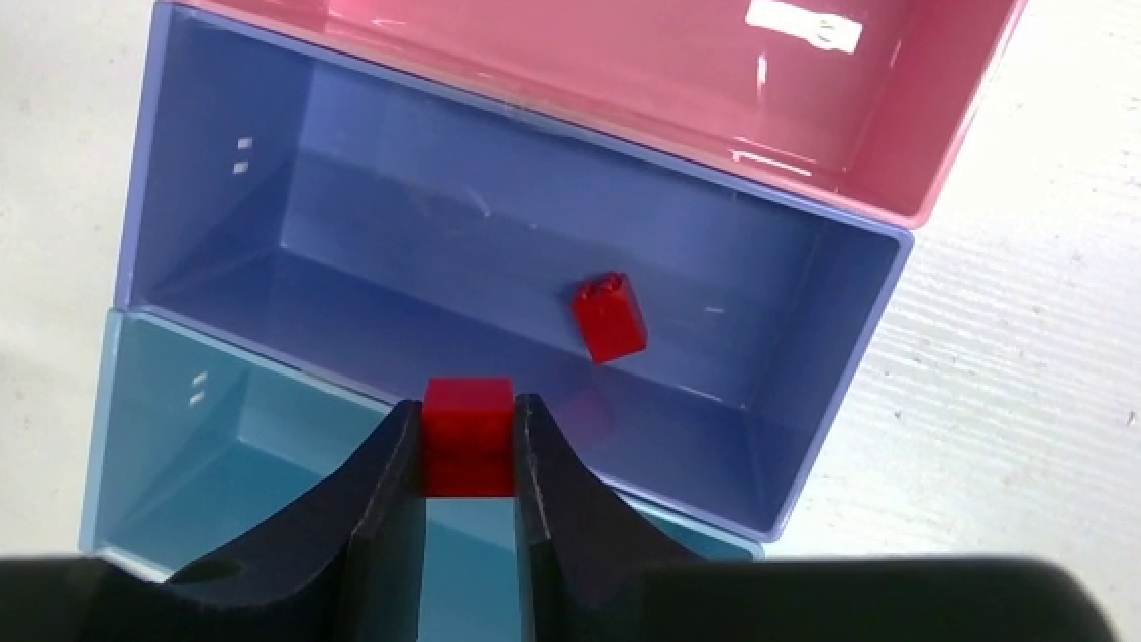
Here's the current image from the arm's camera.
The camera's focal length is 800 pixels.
I need the width of the red lego seen at (x=606, y=309). Answer in inches.
0.7 inches
Which has the lower depth value, the pink bin seen at (x=776, y=3) or the dark blue bin seen at (x=382, y=229)?
A) the pink bin B) the dark blue bin
A)
